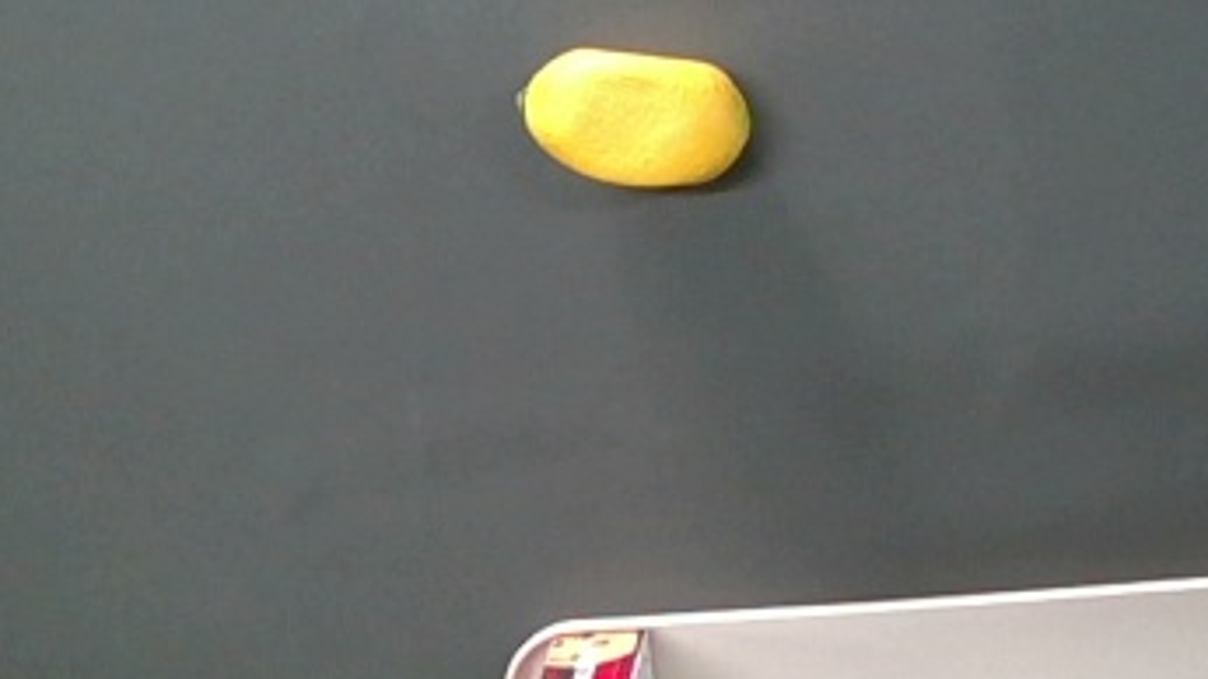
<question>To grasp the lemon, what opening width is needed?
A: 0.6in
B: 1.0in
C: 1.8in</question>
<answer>C</answer>
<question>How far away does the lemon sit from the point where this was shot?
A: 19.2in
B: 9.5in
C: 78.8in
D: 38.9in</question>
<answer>A</answer>
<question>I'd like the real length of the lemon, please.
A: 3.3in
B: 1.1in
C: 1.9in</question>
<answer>A</answer>
